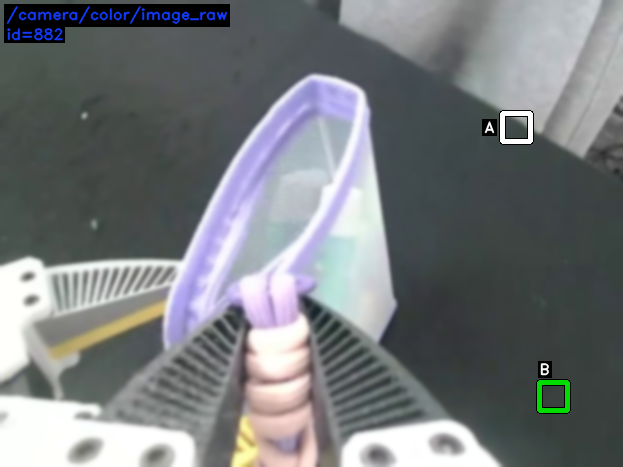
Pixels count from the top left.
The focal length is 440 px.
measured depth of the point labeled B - 33 cm
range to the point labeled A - 43 cm
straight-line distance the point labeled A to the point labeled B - 25 cm
